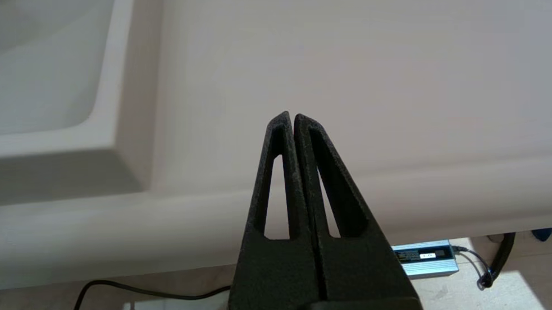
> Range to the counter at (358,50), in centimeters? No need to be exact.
30
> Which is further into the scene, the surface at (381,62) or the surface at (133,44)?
surface at (381,62)
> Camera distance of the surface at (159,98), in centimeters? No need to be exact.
28
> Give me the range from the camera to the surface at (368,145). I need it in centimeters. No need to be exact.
26
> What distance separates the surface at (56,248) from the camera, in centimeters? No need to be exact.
22
